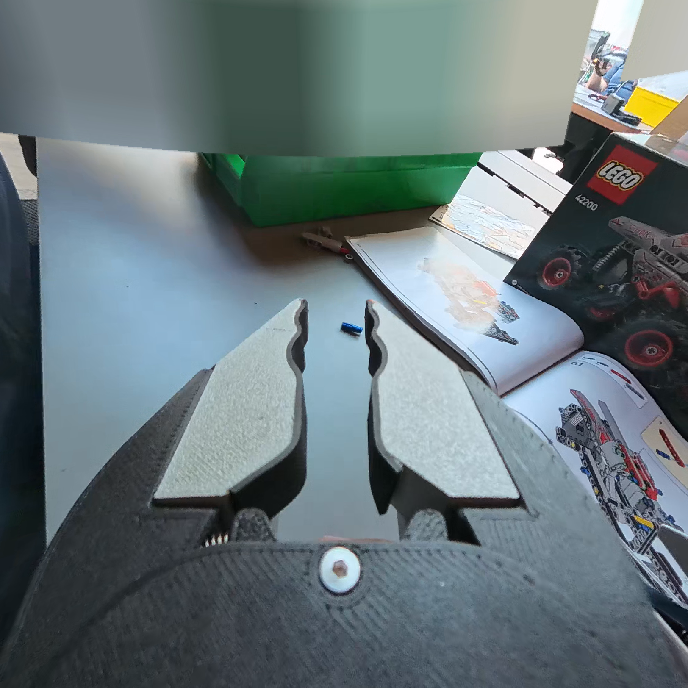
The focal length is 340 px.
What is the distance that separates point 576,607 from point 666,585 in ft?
0.691

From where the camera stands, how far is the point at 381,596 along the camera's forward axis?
0.048 meters

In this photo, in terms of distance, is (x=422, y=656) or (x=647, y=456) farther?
(x=647, y=456)

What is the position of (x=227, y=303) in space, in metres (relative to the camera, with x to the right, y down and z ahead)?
(-0.085, -0.031, 0.245)

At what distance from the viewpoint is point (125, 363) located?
0.197 m

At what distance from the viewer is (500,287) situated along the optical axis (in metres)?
0.323

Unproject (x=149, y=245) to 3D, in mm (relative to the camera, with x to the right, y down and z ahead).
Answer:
(-154, -80, 266)

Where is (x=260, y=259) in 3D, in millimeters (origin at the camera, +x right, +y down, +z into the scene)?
(-71, -73, 285)

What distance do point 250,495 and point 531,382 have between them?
9.65 inches

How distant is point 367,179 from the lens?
32.5 centimetres

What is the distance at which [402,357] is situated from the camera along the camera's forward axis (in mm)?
100

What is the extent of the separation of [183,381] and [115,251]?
5.20 inches

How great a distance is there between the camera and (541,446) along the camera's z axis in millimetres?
75

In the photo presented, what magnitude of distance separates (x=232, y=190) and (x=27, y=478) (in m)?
0.238

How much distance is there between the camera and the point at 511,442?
0.076 m

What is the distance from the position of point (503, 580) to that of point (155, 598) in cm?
4.9

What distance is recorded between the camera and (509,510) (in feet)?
0.209

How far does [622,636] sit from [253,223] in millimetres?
321

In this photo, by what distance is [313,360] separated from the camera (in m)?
0.229

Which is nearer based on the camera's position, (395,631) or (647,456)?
(395,631)
